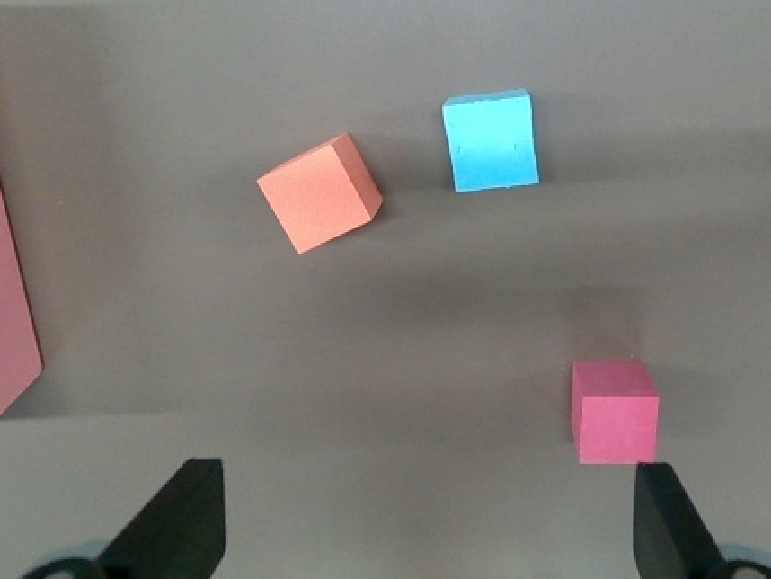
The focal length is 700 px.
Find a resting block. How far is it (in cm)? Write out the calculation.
Pixel: (611, 391)
Edges: (615, 360), (615, 463)
Span in the image = 463 - 360 = 103 px
Real span ≈ 8.0 cm
Depth = focal length × real span / span in the image = 700 × 8.0 / 103 = 54.4 cm
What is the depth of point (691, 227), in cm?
55.2
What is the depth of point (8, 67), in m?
0.520
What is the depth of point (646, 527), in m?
0.142
